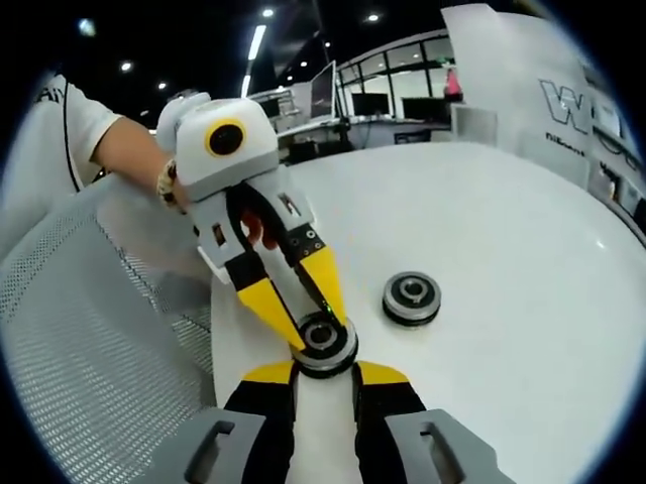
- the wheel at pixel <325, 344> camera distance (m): 0.12
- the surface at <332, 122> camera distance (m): 0.63
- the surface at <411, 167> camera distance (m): 0.43
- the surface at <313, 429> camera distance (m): 0.09
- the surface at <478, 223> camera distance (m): 0.22
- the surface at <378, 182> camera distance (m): 0.37
